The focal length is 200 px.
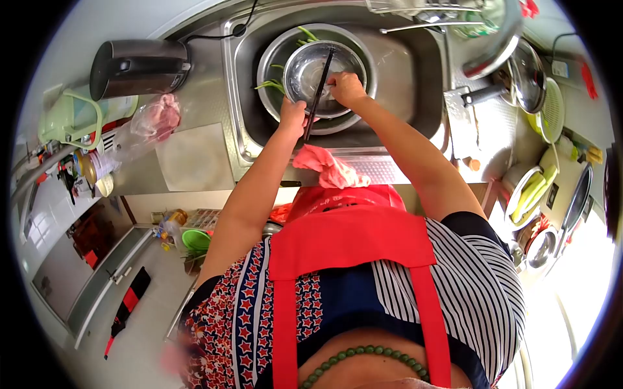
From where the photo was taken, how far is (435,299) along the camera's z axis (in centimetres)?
14.6

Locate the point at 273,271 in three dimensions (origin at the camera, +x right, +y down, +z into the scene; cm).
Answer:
(-5.1, 9.2, 22.1)

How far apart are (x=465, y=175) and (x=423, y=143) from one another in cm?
30.1

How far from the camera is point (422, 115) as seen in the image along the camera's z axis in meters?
0.532

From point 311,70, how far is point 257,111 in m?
0.197

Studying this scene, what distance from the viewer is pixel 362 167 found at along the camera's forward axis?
1.581 ft

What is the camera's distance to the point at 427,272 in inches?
6.80

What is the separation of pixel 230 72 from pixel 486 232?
586 mm

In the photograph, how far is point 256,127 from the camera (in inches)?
20.41

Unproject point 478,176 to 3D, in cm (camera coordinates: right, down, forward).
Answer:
(50.8, -5.5, 47.2)

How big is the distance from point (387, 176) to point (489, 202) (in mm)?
461

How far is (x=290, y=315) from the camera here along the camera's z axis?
0.542 feet

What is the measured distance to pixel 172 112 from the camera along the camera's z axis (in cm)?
41.9

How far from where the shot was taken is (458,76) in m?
0.333

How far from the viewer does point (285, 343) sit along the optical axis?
139mm

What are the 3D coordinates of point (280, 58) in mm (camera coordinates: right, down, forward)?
(-102, -383, 466)
